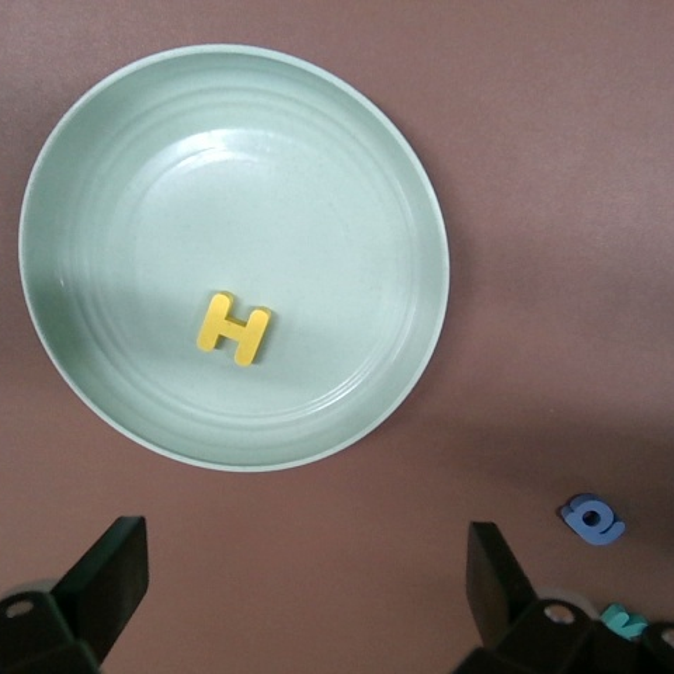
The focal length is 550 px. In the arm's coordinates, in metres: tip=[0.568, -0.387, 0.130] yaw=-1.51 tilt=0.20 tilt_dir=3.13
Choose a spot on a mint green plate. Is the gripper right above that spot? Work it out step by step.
Mint green plate: pixel (212, 169)
Where the gripper would land: (326, 392)
Offset right in the picture ≈ -0.051 m
Offset up in the picture ≈ 0.112 m
Picture right, in the arm's axes = (cos(yaw), sin(yaw)) = (cos(-1.51), sin(-1.51)) = (0.061, -0.998)
Picture up, in the arm's axes = (-sin(yaw), cos(yaw)) = (0.998, 0.061)
Move = offset right · picture right + offset up · picture up = -0.051 · (0.061, -0.998) + 0.112 · (0.998, 0.061) = (0.109, 0.058) m
Goal = tip + move = (0.568, -0.387) + (0.109, 0.058) = (0.677, -0.329) m
Distance to move = √(0.109² + 0.058²) = 0.123 m
Lined up (within 0.02 m)? 0.123 ≥ 0.02, so no
